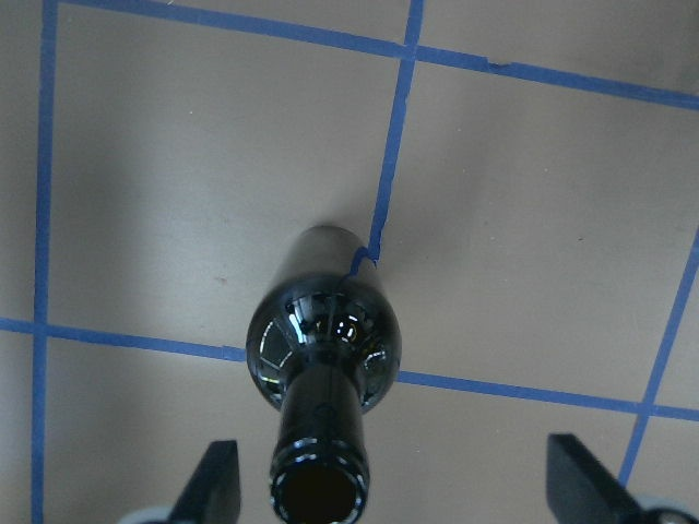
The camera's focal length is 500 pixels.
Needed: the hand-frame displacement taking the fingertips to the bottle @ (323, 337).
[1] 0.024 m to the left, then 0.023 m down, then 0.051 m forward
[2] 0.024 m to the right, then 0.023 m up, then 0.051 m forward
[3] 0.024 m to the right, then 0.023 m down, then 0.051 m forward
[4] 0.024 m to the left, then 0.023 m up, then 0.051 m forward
4

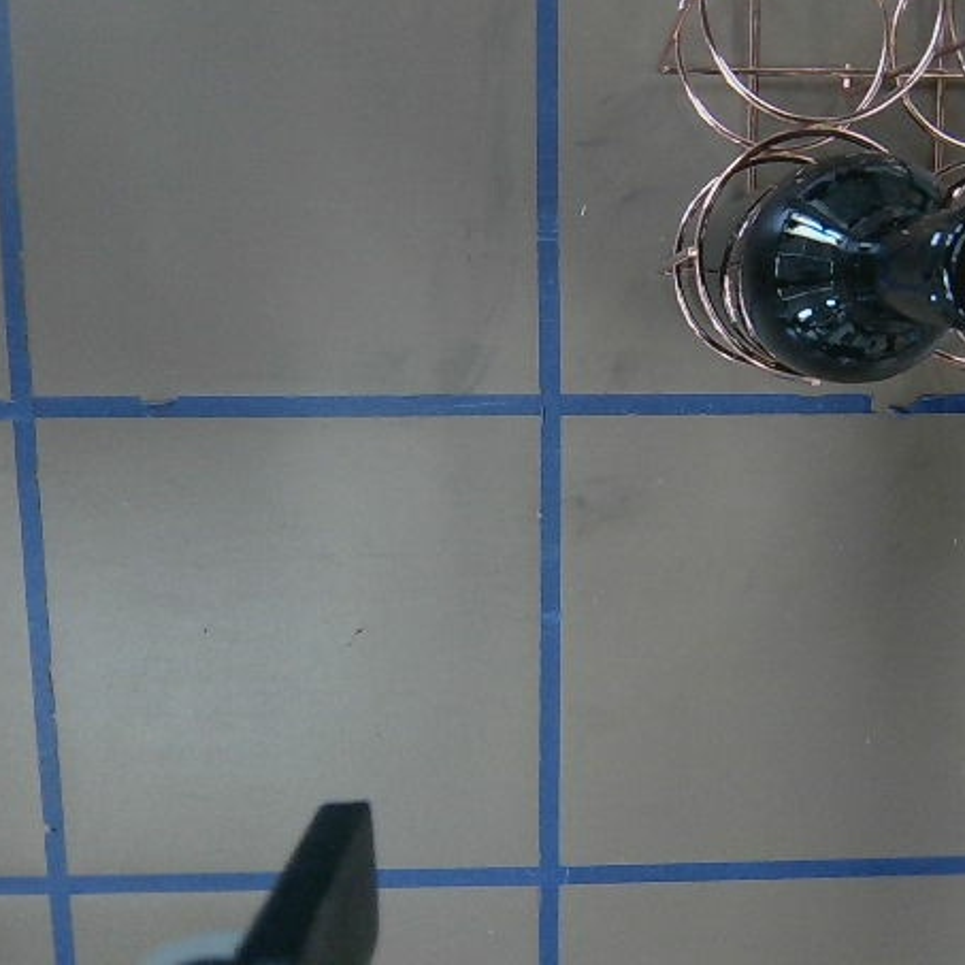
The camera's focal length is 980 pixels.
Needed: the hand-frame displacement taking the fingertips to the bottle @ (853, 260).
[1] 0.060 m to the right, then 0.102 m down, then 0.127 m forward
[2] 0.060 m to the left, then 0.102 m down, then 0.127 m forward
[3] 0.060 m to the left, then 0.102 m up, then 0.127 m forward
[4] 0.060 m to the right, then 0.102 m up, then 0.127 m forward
4

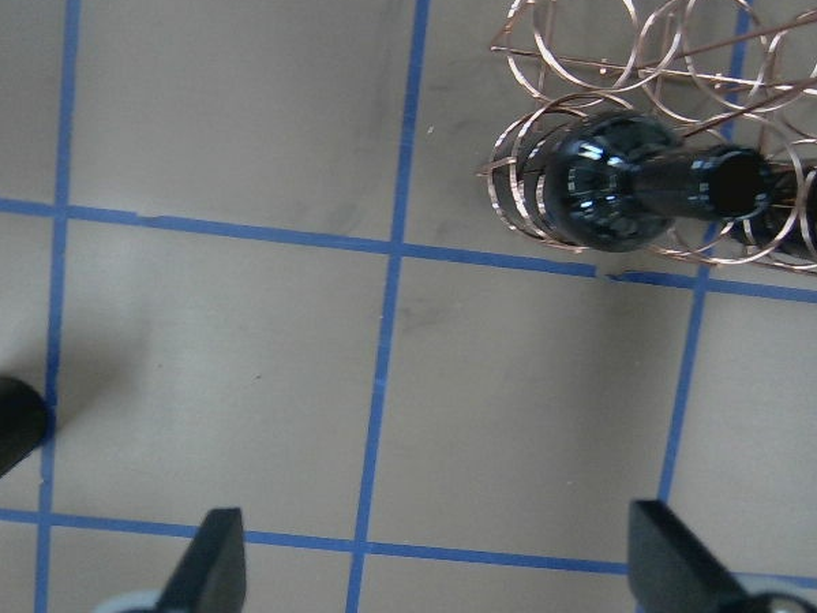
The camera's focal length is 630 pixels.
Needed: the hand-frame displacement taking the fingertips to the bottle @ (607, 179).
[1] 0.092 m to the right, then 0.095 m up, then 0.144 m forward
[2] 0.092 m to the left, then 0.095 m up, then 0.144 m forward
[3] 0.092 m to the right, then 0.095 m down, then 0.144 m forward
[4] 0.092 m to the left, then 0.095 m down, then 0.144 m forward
1

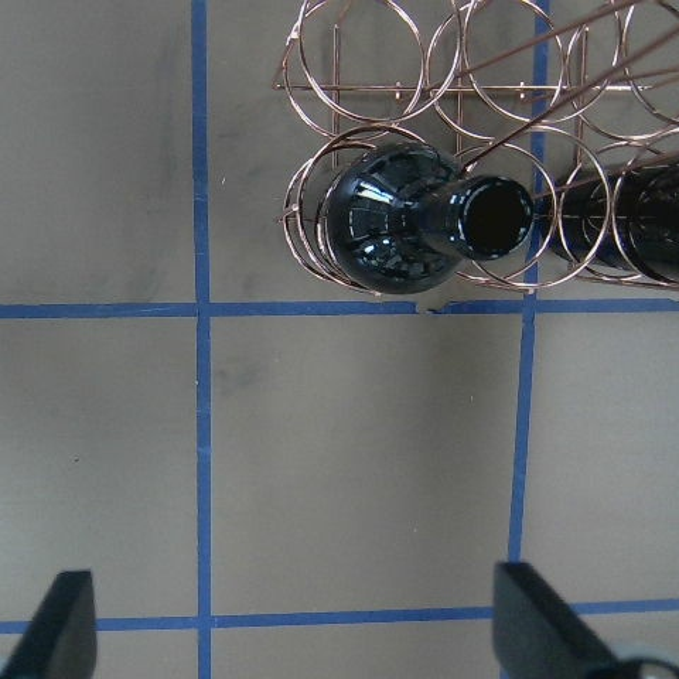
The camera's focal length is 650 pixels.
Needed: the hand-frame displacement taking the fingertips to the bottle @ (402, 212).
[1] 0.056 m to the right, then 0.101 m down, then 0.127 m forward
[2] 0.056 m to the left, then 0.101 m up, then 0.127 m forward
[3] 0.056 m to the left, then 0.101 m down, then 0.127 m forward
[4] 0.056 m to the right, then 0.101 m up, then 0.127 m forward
4

